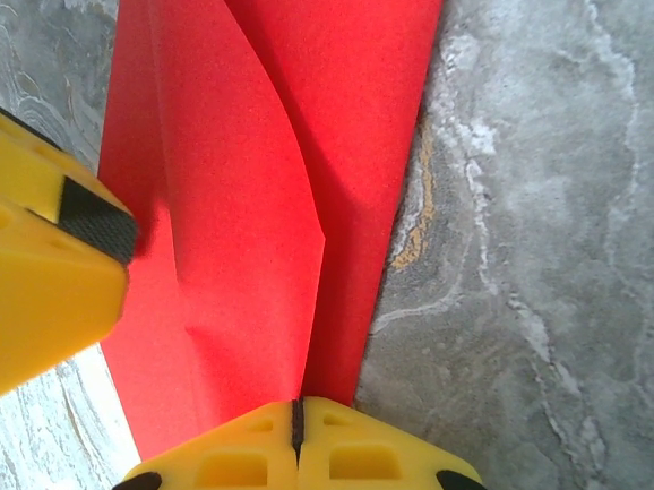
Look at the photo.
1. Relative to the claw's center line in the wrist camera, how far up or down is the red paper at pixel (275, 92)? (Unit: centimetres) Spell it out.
up by six centimetres
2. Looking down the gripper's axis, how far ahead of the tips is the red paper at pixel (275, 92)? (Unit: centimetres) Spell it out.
three centimetres
